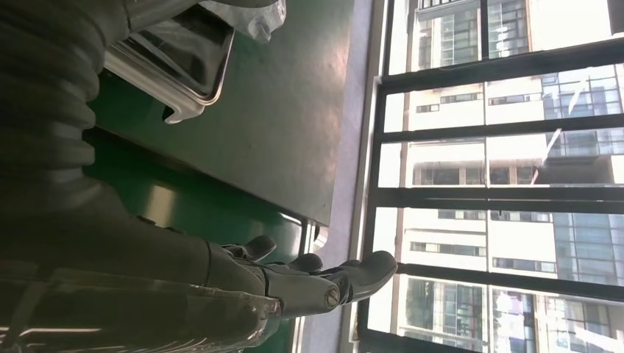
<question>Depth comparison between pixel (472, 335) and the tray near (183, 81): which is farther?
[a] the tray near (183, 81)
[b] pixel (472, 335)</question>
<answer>[b]</answer>
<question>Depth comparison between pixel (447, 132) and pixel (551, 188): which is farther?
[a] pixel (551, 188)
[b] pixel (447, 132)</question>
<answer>[b]</answer>
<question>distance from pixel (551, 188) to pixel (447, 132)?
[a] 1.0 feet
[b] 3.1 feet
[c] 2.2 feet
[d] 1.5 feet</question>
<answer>[c]</answer>
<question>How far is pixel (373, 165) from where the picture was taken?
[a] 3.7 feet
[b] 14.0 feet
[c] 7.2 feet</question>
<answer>[c]</answer>
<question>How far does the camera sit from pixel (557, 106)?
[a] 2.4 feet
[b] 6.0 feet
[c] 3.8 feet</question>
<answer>[b]</answer>
